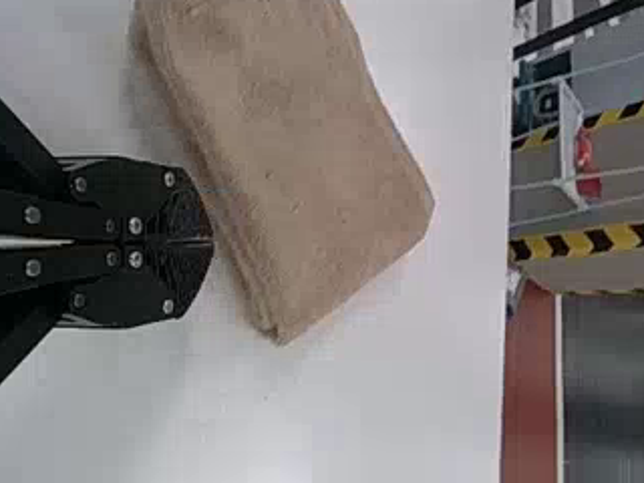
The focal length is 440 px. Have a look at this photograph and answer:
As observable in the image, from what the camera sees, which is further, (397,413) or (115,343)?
(397,413)

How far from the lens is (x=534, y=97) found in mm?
2391

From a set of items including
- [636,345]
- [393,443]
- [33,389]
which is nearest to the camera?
[33,389]

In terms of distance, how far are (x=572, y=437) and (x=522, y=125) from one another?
1937 millimetres

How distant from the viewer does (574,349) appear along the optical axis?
2807 millimetres

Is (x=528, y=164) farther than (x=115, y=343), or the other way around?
(x=528, y=164)

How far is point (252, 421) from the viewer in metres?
0.259

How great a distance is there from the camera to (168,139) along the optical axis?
9.91 inches

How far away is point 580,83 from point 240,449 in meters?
2.494

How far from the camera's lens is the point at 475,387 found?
43.1 cm

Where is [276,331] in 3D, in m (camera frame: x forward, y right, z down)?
(0.277, -0.028, 0.056)

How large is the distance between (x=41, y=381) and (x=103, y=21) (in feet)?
0.595

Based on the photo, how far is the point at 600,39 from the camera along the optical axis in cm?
224.5

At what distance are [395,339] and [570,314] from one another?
301.5cm

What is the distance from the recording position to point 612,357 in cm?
337.9

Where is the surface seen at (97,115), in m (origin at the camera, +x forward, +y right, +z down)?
(0.229, -0.113, -0.064)

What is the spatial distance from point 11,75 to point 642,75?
2.450 metres

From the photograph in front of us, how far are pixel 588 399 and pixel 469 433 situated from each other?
10.275ft

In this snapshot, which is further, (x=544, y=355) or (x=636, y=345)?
(x=636, y=345)

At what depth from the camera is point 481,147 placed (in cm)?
51.2

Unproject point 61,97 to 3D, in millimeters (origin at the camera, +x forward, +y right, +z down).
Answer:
(220, -125, -69)

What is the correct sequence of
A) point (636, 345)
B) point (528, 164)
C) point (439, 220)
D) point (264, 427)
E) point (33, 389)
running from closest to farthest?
point (33, 389) → point (264, 427) → point (439, 220) → point (528, 164) → point (636, 345)

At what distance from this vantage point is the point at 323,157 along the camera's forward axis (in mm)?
303
